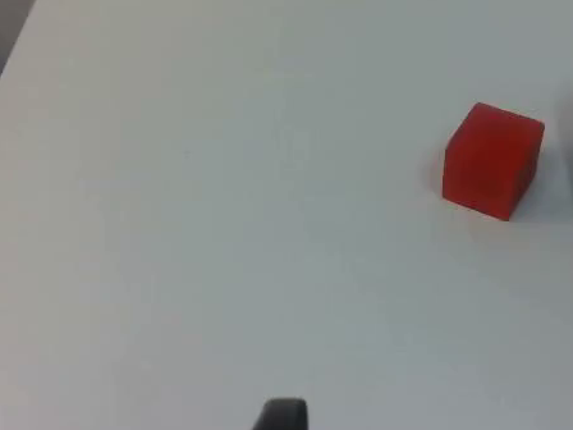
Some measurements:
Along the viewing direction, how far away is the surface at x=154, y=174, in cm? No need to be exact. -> 58cm
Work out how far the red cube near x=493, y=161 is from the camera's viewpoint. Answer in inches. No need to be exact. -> 19in
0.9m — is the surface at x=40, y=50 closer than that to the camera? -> yes
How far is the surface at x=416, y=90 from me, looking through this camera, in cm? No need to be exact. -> 61cm
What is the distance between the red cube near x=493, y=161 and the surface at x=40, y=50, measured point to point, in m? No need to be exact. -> 0.41m
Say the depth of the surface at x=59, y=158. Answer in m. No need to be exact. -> 0.60m
